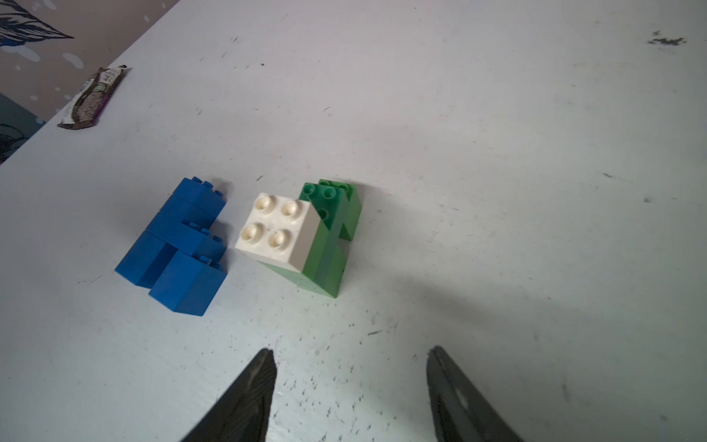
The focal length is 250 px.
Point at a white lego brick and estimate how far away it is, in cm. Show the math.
Pixel: (278, 232)
Endpoints: (247, 218), (312, 242)
Size in the image = √((312 − 247)² + (242 − 218)²) = 69 px
Actual size ≈ 3.7 cm
Distance from the camera = focal length × actual size / size in the image = 250 × 3.7 / 69 = 13.4 cm
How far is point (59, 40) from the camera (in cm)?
43.8
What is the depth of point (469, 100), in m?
0.264
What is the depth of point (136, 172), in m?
0.314
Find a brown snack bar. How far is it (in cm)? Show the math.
Pixel: (87, 105)
Endpoints: (74, 129), (108, 68)
Size in the image = √((108 − 74)² + (129 − 68)²) = 70 px
Actual size ≈ 11.1 cm
Distance from the camera = focal length × actual size / size in the image = 250 × 11.1 / 70 = 39.6 cm
